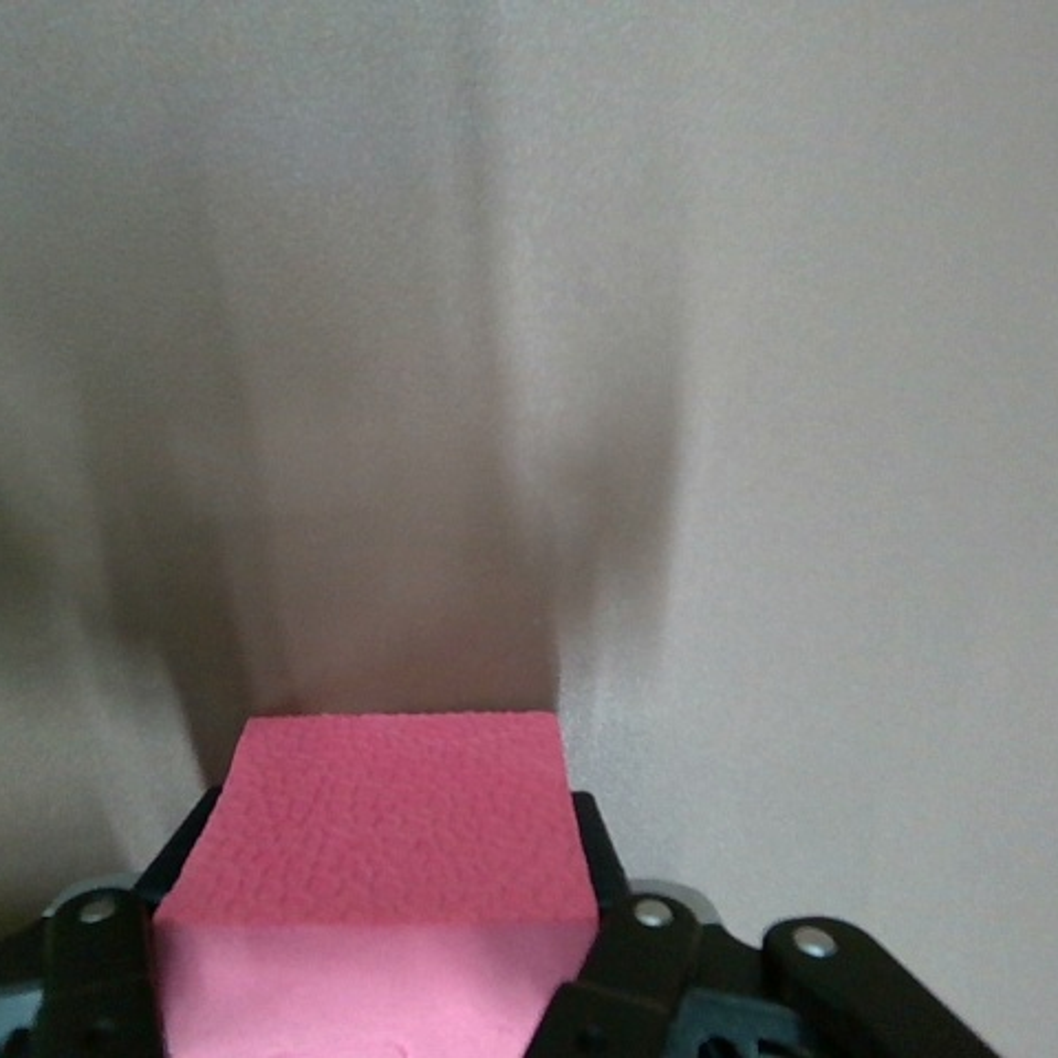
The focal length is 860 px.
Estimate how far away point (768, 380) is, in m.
0.147
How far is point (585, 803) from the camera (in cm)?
15.0
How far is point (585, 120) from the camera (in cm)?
13.2
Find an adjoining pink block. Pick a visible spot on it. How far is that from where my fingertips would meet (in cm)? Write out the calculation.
Where the fingertips would meet: at (398, 861), depth ≈ 16.4 cm
Adjoining pink block: at (380, 898), depth ≈ 11.3 cm
Ahead = object depth - fingertip depth = 11.3 - 16.4 = -5.1 cm
Right of the fingertips ≈ 0.1 cm
Down from the fingertips ≈ -1.5 cm
Straight-line distance = sqrt(ahead^2 + right^2 + down^2) = sqrt((-5.1)^2 + 0.1^2 + (-1.5)^2) = 5.3 cm
